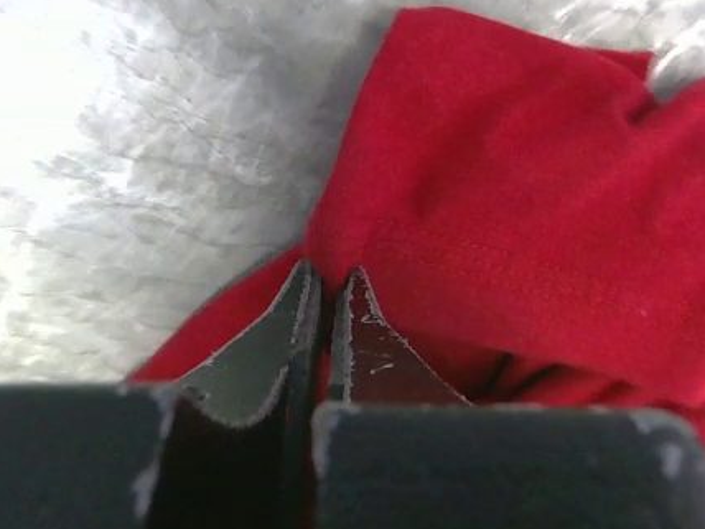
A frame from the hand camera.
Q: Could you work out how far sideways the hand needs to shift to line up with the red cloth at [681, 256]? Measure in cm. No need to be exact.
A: right by 9 cm
